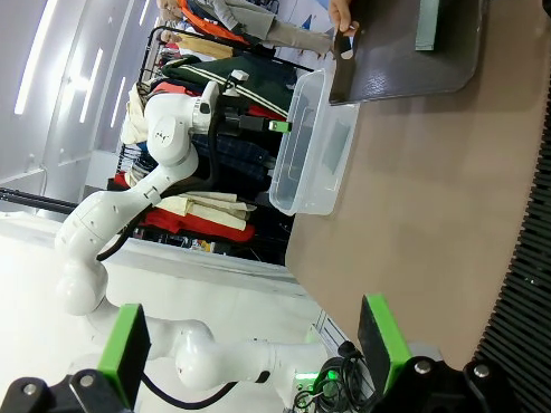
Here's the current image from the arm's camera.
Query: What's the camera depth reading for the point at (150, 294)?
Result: The depth is 99.2 cm.
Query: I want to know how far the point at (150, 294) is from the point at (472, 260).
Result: ~79.5 cm
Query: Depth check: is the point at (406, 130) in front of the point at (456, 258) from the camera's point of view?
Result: No.
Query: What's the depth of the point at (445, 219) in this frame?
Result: Roughly 50.4 cm.
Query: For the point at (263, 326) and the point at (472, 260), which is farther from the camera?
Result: The point at (263, 326) is further.
